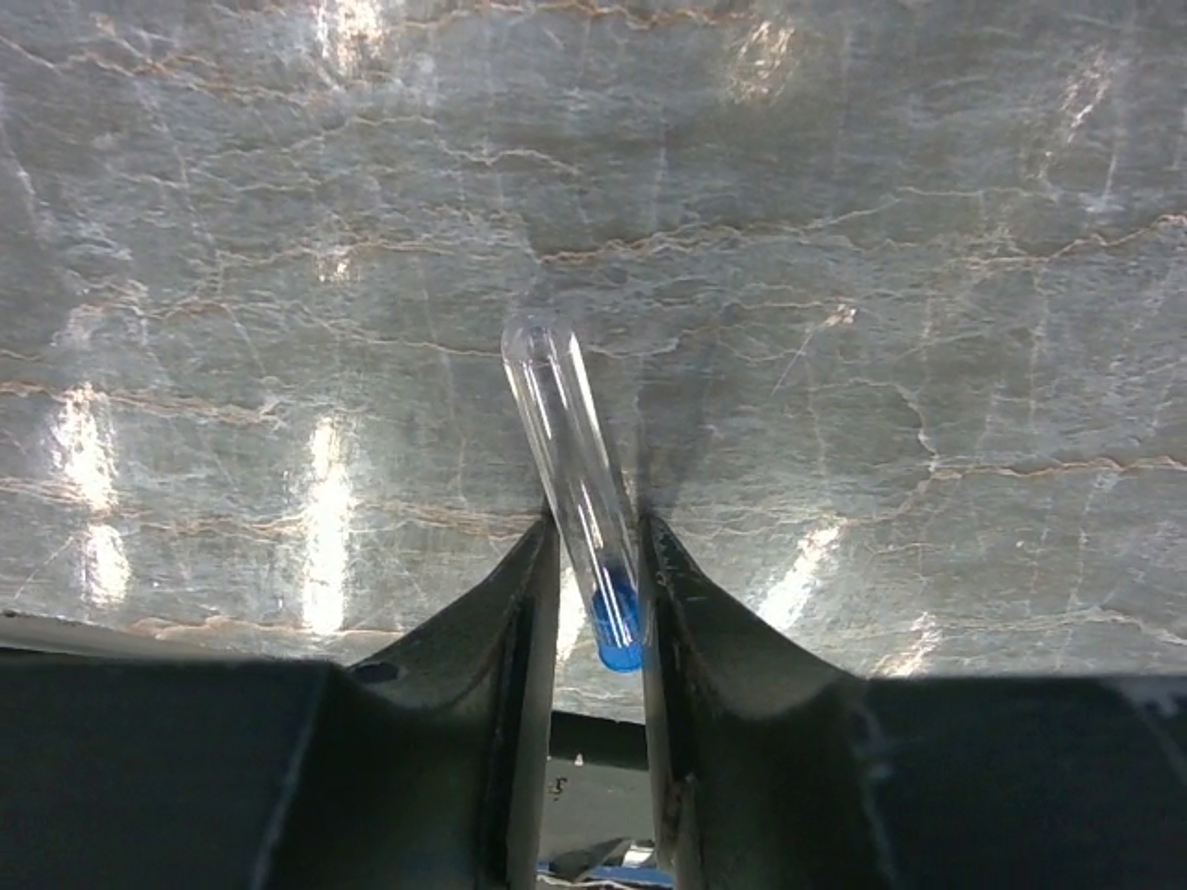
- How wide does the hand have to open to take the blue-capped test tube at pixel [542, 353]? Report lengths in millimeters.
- 15 mm.
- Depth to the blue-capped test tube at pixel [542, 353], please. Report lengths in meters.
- 0.12 m.
